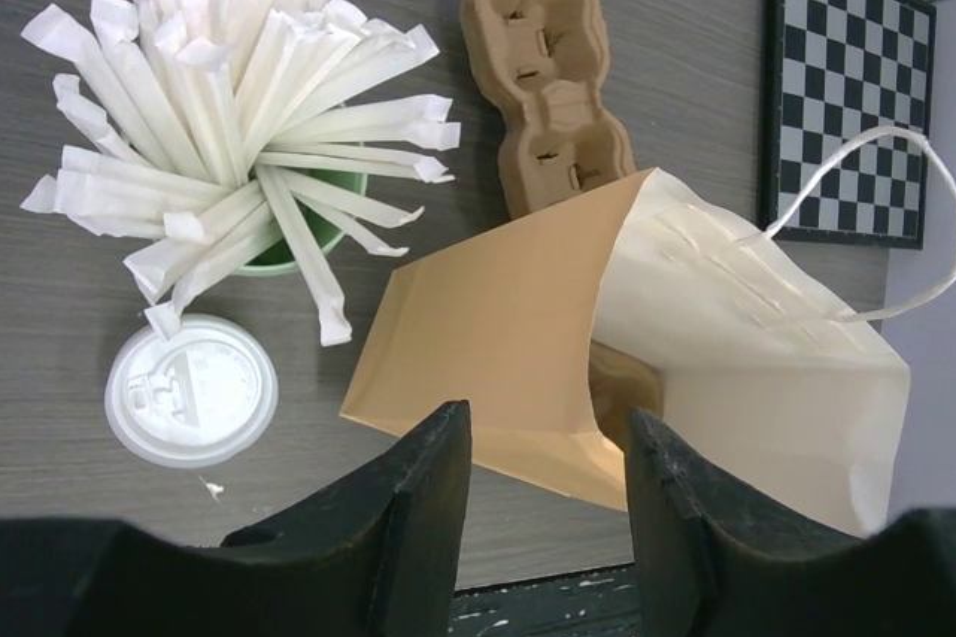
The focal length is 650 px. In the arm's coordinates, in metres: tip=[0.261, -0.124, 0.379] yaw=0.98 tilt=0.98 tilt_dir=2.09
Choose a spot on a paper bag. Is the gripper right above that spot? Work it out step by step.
Paper bag: at (633, 269)
Going straight down, the gripper lands at: (269, 346)
Offset right in the picture ~ 0.159 m
Offset up in the picture ~ 0.048 m
Picture right, in the arm's axes = (cos(yaw), sin(yaw)) = (cos(0.98), sin(0.98)) = (0.557, 0.830)
Picture up, in the arm's axes = (-sin(yaw), cos(yaw)) = (-0.830, 0.557)
Move = offset right * picture right + offset up * picture up = 0.159 * (0.557, 0.830) + 0.048 * (-0.830, 0.557) = (0.049, 0.159) m
Goal = tip + move = (0.261, -0.124) + (0.049, 0.159) = (0.310, 0.035) m
Length of the move = sqrt(0.049**2 + 0.159**2) = 0.166 m
Lined up (within 0.02 m)? 0.166 >= 0.02, so no
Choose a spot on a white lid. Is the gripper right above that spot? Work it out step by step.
White lid: at (194, 388)
Going straight down, the gripper lands at: (269, 346)
Offset right in the picture ~ -0.049 m
Offset up in the picture ~ -0.023 m
Picture right, in the arm's axes = (cos(yaw), sin(yaw)) = (cos(0.98), sin(0.98)) = (0.557, 0.830)
Picture up, in the arm's axes = (-sin(yaw), cos(yaw)) = (-0.830, 0.557)
Move = offset right * picture right + offset up * picture up = -0.049 * (0.557, 0.830) + (-0.023) * (-0.830, 0.557) = (-0.008, -0.053) m
Goal = tip + move = (0.261, -0.124) + (-0.008, -0.053) = (0.253, -0.177) m
Length of the move = sqrt((-0.008)**2 + (-0.053)**2) = 0.054 m
Lined up (within 0.02 m)? 0.054 >= 0.02, so no
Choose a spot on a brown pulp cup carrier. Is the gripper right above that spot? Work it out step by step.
Brown pulp cup carrier: at (531, 20)
Going straight down, the gripper lands at: (269, 346)
Offset right in the picture ~ 0.186 m
Offset up in the picture ~ 0.252 m
Picture right, in the arm's axes = (cos(yaw), sin(yaw)) = (cos(0.98), sin(0.98)) = (0.557, 0.830)
Picture up, in the arm's axes = (-sin(yaw), cos(yaw)) = (-0.830, 0.557)
Move = offset right * picture right + offset up * picture up = 0.186 * (0.557, 0.830) + 0.252 * (-0.830, 0.557) = (-0.106, 0.295) m
Goal = tip + move = (0.261, -0.124) + (-0.106, 0.295) = (0.155, 0.171) m
Length of the move = sqrt((-0.106)**2 + 0.295**2) = 0.313 m
Lined up (within 0.02 m)? 0.313 >= 0.02, so no
